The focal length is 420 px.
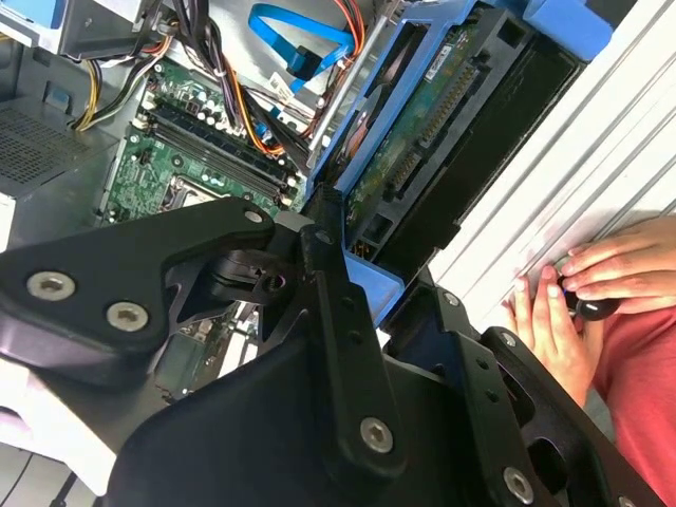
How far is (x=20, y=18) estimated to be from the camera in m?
0.221

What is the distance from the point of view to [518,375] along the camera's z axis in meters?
0.113

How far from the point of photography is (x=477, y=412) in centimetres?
8.0

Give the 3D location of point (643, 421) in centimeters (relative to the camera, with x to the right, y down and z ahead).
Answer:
(42.5, 23.8, 57.2)

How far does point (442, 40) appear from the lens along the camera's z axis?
0.420ft

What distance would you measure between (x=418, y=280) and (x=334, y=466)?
0.082 m

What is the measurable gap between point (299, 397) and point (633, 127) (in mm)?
468

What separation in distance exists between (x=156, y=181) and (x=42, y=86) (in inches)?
5.13

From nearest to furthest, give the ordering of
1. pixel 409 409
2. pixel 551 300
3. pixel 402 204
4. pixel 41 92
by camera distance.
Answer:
pixel 409 409, pixel 402 204, pixel 41 92, pixel 551 300

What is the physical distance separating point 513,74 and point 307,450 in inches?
3.87

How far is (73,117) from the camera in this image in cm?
39.9

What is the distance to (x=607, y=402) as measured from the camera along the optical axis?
0.680 metres

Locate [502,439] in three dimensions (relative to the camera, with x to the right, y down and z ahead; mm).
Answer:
(31, 35, 77)

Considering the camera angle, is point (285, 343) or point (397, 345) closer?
point (285, 343)

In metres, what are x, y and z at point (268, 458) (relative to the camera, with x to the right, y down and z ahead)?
(-0.010, 0.031, 0.063)

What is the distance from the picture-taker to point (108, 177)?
42.7 centimetres

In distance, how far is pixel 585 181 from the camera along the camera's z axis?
433 millimetres

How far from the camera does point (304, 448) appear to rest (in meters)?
0.067

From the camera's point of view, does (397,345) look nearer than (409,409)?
No

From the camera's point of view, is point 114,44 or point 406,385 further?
point 114,44

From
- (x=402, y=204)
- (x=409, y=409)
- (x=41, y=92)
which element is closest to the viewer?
(x=409, y=409)

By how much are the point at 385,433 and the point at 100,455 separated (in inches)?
1.72

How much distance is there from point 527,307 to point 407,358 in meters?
0.416
